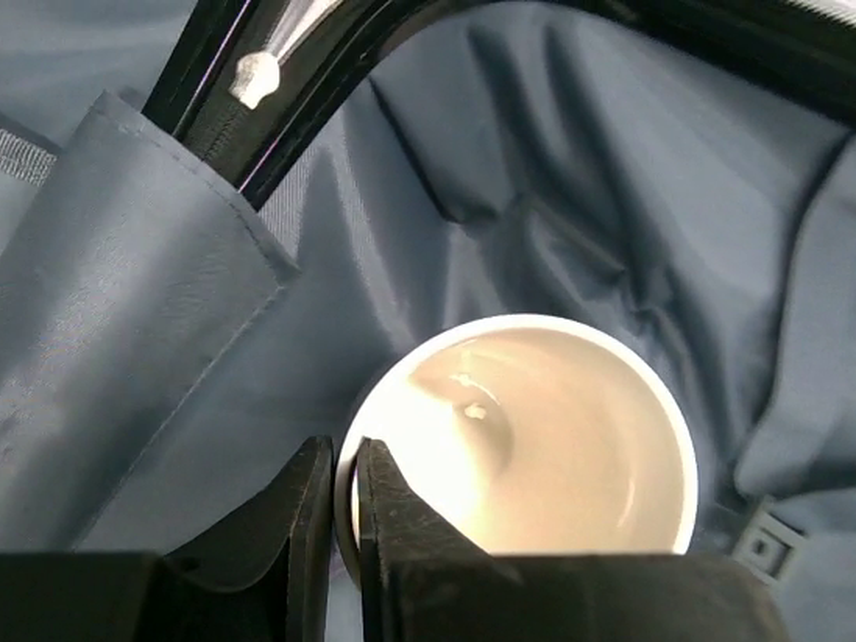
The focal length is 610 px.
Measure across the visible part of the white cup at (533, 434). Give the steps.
Physical size ≈ 7.8 cm
Endpoints: (348, 434), (689, 434)
Size in the image = 689 - 348 = 341 px
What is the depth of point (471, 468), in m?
0.192
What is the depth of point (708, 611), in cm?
3.1
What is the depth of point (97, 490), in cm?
20.4
